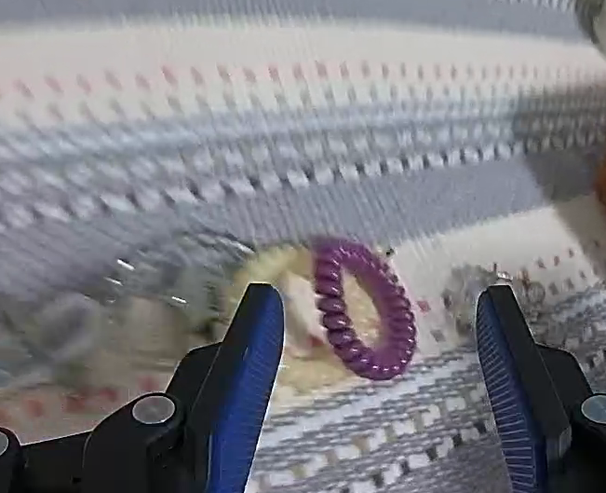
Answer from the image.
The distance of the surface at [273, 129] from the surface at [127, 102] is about 0.065 metres.
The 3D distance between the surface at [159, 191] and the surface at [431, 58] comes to 0.181 metres.
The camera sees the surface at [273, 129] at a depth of 0.249 metres.
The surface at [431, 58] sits 0.310 metres from the camera.
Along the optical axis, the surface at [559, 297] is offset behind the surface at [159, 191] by 0.048 metres.
